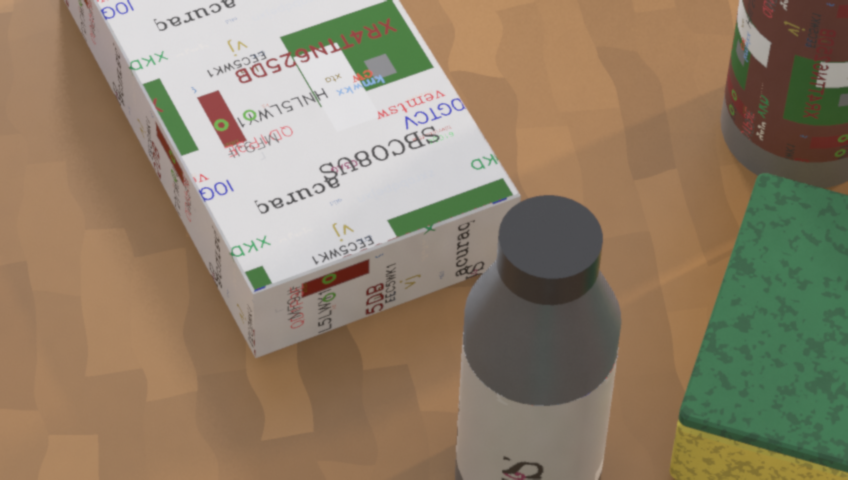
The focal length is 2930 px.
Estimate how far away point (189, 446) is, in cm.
94.6
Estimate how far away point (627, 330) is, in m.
0.977
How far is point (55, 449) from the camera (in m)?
0.944
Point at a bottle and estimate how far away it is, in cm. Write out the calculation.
Pixel: (539, 350)
Opposite edges: (463, 334), (618, 344)
Span in pixels = √((618 − 463)² + (344 − 334)²) = 155 px
Real span ≈ 4.6 cm
Depth = focal length × real span / span in pixels = 2930 × 4.6 / 155 = 87.0 cm
